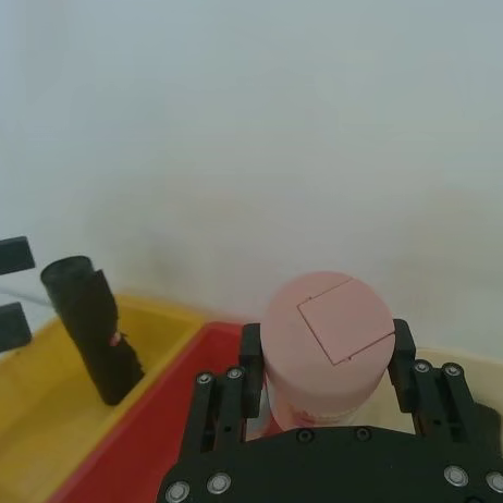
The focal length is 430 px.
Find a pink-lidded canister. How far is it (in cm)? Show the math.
Pixel: (328, 328)
Edges: (263, 354), (393, 342)
Size in the image = sqrt((393 - 263)**2 + (354 - 342)**2) = 131 px
Physical size ~ 4.7 cm
Distance from the camera = focal length * physical size / size in the image = 430 * 4.7 / 131 = 15.4 cm
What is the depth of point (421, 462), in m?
0.103
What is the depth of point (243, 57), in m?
0.321
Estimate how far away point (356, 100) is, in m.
0.302
